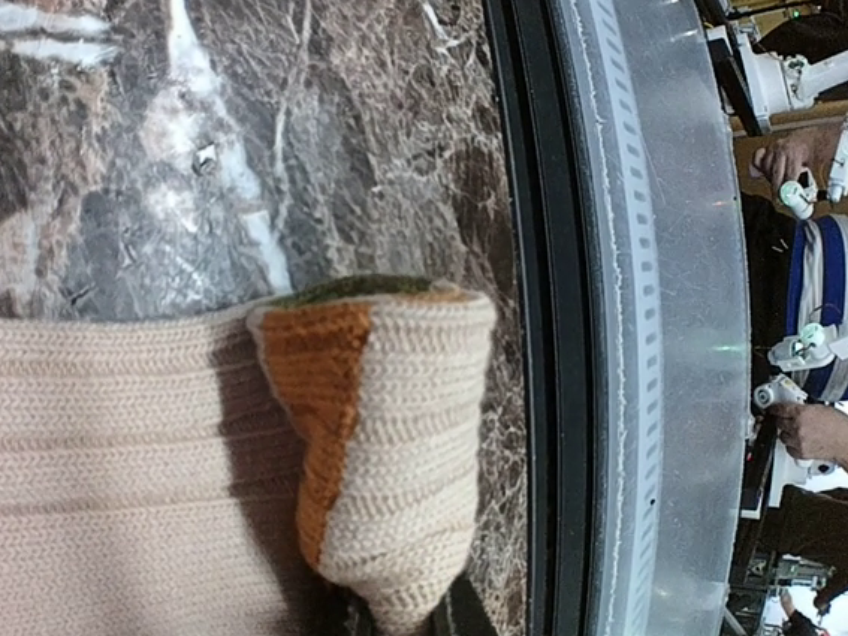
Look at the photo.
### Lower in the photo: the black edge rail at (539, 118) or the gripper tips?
the gripper tips

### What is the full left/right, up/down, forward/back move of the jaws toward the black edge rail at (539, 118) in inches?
1.8 right, 3.1 up, 4.2 forward

